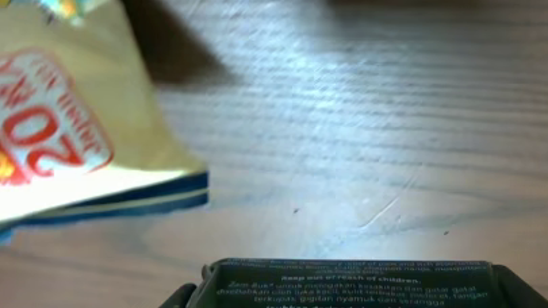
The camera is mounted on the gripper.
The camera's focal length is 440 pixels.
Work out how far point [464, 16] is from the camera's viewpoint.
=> It's roughly 4.9 inches from the lens.
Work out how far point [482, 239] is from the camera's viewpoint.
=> It's roughly 7.6 inches from the lens.
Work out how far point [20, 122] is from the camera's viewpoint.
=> It's roughly 4.6 inches from the lens.
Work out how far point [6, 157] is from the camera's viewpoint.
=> It's roughly 4.6 inches from the lens.
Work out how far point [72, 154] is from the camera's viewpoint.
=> It's roughly 4.8 inches from the lens.
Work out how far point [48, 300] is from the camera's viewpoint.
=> It's roughly 11.5 inches from the lens.
